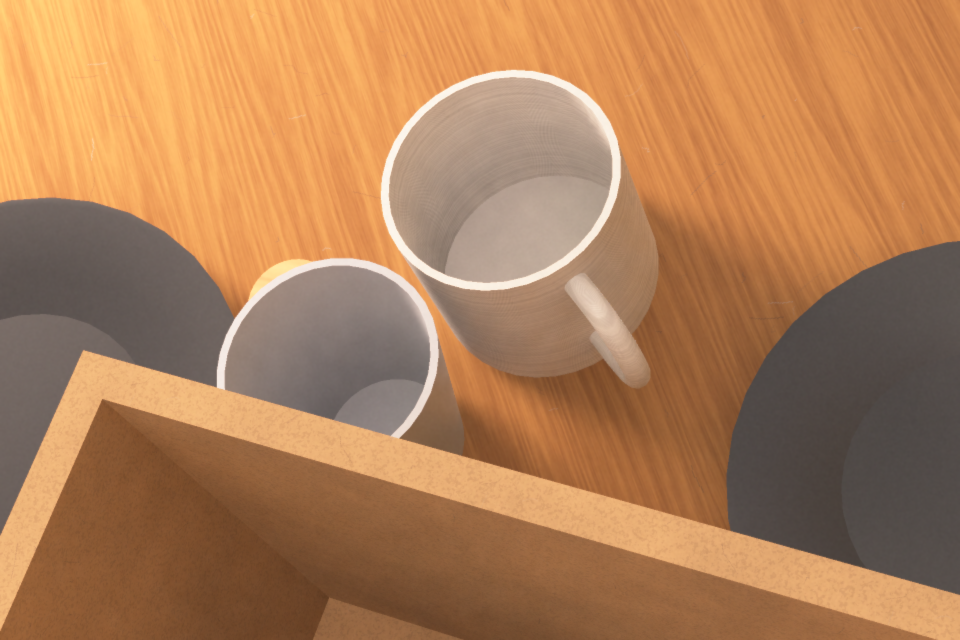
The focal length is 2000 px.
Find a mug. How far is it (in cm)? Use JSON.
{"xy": [517, 214], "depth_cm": 82.7}
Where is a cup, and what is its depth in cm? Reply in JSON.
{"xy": [345, 352], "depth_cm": 79.0}
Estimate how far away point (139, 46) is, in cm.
91.3
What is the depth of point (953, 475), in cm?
73.9
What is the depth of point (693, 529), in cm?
52.9
